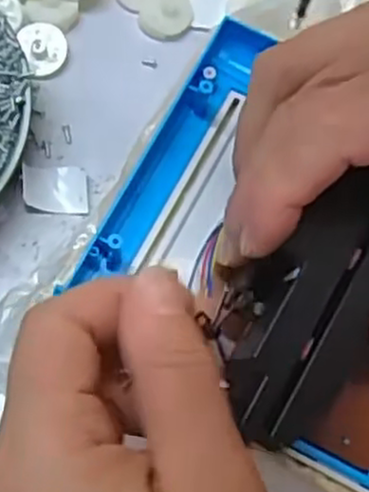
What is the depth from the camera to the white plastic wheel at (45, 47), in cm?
31.4
